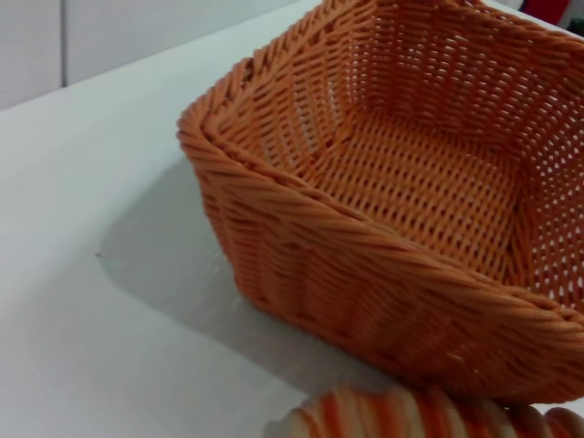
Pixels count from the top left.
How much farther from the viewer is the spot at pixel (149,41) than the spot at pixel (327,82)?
67 millimetres farther.
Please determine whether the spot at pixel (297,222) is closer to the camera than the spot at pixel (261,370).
Yep
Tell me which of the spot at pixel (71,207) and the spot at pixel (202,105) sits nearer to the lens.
The spot at pixel (202,105) is closer.
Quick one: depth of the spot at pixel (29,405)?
Maybe 207 millimetres.
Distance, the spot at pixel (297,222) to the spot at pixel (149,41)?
approx 284 millimetres
